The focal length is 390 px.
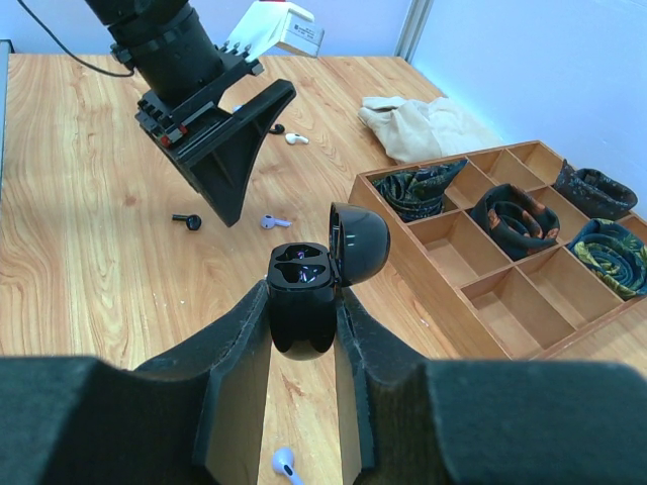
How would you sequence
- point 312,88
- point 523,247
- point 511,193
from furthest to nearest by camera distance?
point 312,88, point 511,193, point 523,247

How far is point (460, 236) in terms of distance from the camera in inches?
17.72

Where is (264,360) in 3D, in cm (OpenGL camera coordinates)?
(-1.7, -3.6, -11.8)

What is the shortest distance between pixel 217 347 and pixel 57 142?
0.49 m

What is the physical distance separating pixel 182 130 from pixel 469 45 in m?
0.66

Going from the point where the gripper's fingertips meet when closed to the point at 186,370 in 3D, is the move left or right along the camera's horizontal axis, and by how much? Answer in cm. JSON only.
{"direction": "left", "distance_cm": 1.7}

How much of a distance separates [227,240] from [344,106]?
1.175 ft

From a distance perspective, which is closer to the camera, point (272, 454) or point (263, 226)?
point (272, 454)

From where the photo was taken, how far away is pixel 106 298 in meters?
0.34

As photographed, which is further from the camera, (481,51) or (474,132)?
(481,51)

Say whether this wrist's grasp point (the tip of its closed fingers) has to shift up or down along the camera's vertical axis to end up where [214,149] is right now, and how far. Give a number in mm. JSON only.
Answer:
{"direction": "up", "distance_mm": 85}

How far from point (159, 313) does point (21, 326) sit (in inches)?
4.00

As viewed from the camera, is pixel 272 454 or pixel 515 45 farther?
pixel 515 45

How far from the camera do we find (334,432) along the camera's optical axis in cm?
30.0

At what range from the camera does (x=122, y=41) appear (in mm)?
254

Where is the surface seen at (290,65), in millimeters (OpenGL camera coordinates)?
(-55, 321, -719)

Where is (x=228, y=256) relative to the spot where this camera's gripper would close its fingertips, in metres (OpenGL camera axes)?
(-0.085, 0.003, -0.246)

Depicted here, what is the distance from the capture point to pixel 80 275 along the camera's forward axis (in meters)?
0.35

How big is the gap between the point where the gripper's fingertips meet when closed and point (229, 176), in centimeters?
18.0

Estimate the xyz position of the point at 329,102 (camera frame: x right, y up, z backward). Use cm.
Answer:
(1.4, 22.8, -65.1)

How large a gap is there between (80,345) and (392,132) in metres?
0.44

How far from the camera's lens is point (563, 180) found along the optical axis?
0.51 metres

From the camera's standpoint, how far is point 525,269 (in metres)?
0.43

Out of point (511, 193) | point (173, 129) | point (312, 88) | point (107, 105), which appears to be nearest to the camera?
point (173, 129)

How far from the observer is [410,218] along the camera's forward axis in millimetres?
427

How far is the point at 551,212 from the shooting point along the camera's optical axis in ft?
1.43

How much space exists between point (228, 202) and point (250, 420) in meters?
0.24
